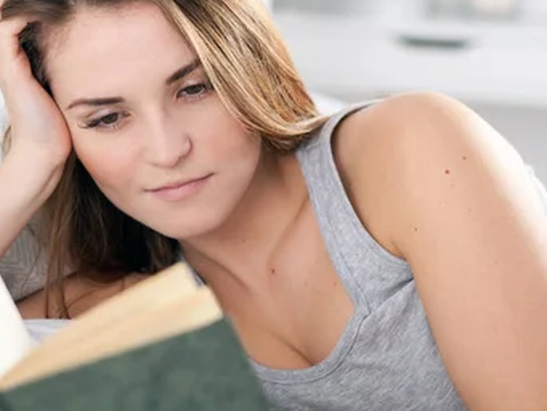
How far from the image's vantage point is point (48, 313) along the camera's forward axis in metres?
1.45

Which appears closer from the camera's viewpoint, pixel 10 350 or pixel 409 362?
pixel 10 350

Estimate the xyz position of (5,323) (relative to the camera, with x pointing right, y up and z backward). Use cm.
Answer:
(-18, -8, -80)

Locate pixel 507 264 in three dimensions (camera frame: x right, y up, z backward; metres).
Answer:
(0.22, -0.05, -1.14)

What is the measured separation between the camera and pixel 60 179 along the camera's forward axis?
1469mm

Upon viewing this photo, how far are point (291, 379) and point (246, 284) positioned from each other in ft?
0.53

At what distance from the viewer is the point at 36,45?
1.37 metres

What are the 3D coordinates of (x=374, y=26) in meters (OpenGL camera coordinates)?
(0.27, 0.47, -3.22)

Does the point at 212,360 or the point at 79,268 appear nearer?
the point at 212,360

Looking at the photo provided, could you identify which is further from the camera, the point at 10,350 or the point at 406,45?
the point at 406,45

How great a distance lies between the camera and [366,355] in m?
1.31

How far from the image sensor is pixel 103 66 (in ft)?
4.04

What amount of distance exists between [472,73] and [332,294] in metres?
1.92

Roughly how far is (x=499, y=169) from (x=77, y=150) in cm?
46

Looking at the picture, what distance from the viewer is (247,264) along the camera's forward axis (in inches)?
57.0

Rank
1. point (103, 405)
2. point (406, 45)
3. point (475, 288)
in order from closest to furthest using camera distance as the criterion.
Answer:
point (103, 405)
point (475, 288)
point (406, 45)

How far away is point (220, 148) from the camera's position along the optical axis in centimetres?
126

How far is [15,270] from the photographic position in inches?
58.7

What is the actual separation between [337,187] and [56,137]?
1.07 ft

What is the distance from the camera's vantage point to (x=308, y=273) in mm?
1388

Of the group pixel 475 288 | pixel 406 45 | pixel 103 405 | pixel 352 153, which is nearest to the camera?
pixel 103 405

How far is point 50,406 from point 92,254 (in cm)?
79

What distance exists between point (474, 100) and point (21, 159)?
7.22 feet
